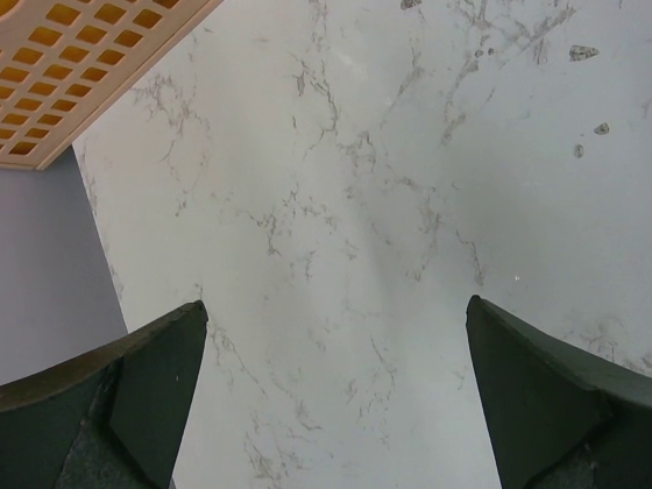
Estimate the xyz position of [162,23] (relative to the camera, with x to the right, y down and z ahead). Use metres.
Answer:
(-0.103, -0.140, 0.292)

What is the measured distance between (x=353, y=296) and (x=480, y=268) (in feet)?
0.236

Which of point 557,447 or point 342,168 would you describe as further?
point 342,168

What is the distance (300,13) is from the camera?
259 millimetres

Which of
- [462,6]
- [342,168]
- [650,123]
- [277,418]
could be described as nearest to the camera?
[650,123]

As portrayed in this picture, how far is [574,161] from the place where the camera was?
0.194 metres

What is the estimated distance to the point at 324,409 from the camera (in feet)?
0.888

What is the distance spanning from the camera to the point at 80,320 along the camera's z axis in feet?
1.273

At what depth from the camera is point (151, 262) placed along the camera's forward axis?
1.115ft

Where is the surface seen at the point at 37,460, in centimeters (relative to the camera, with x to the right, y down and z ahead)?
(-4.2, 3.2, 6.7)

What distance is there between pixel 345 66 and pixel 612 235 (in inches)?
6.14

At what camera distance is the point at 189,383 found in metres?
0.132

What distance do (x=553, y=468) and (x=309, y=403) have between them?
0.668ft

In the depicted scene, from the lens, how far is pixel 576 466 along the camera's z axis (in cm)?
7.8

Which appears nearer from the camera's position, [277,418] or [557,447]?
[557,447]

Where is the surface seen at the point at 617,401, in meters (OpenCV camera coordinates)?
(0.044, 0.024, 0.067)

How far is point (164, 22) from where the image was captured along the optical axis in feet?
0.956

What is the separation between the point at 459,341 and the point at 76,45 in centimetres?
28.5

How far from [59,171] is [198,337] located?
0.357m

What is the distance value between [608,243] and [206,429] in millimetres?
279

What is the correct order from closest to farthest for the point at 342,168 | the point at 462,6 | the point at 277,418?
the point at 462,6, the point at 342,168, the point at 277,418

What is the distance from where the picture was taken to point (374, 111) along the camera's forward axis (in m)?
0.240
